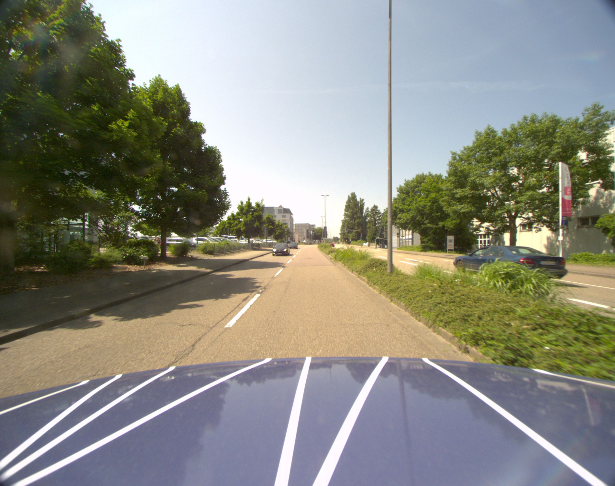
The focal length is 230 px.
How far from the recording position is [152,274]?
10702 millimetres

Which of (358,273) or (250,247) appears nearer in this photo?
(358,273)

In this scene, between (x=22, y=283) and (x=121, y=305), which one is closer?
(x=121, y=305)

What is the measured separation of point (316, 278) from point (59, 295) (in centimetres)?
849

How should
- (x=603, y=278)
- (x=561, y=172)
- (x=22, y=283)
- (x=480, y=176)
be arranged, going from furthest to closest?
1. (x=480, y=176)
2. (x=561, y=172)
3. (x=22, y=283)
4. (x=603, y=278)

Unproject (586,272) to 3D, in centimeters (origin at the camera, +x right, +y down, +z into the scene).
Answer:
(825, 88, 666)

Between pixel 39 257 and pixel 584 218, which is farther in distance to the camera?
pixel 584 218

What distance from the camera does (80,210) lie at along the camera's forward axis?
7255mm

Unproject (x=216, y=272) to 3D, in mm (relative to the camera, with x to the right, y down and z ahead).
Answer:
(-4941, 1617, 12369)

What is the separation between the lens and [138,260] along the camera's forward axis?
40.5 feet

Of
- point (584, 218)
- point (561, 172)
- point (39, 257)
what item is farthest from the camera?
point (584, 218)

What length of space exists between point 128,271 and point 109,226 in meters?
5.00

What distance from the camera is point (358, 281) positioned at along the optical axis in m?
8.69

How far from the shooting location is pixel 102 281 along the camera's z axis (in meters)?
8.94

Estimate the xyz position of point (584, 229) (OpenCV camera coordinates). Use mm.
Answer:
(29753, -1402, 24195)

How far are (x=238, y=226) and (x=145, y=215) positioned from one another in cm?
1907

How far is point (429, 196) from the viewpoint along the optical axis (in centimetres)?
3209

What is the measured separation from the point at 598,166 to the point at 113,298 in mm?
33192

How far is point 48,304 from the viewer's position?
587cm

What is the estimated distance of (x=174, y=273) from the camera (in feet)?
37.4

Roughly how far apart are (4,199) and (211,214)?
7960 mm

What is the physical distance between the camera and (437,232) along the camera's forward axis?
39159 mm

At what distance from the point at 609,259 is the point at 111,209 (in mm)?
26331
